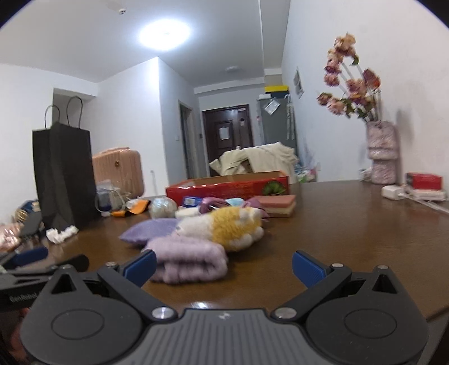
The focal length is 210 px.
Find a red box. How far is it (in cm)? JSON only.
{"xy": [245, 186], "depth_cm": 50.4}
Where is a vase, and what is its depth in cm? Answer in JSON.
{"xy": [381, 133], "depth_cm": 56.8}
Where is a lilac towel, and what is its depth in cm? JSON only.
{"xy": [184, 259], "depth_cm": 21.9}
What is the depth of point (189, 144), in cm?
427.0
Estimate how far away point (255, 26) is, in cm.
208.0
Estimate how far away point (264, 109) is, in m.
3.003
